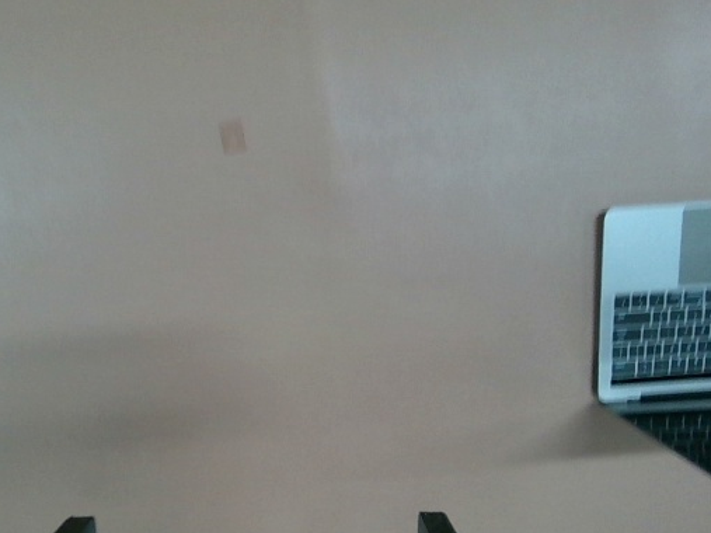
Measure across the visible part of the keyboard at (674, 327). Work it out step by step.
Physical size ≈ 9.6 cm
Edges: (672, 291), (677, 376)
Size in the image = √((677 − 672)² + (376 − 291)²) = 85 px
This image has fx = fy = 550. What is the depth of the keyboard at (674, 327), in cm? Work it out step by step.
Depth = focal length × physical size / size in the image = 550 × 9.6 / 85 = 62.1 cm
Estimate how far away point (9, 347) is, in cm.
58.7
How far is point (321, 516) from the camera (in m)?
0.63
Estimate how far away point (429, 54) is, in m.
0.54
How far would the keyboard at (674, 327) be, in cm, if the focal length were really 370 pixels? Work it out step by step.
Depth = focal length × physical size / size in the image = 370 × 9.6 / 85 = 41.8 cm
